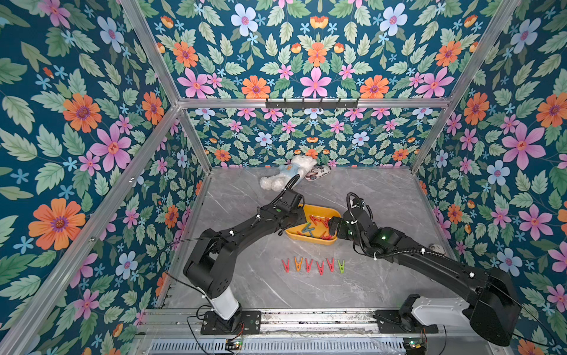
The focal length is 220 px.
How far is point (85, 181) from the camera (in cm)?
57.4
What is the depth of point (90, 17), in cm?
58.3
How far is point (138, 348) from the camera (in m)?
0.714
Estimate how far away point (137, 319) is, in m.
0.749
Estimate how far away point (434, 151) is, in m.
1.093
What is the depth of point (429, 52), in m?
0.810
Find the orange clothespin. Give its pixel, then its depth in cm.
(298, 265), 87.2 cm
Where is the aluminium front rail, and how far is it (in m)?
(164, 323), 0.765 m
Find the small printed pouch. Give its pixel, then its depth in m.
(319, 170), 1.164 m
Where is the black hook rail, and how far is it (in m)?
(285, 105), 0.950 m
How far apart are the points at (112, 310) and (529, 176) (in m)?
1.314
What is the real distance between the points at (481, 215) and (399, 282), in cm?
40.2
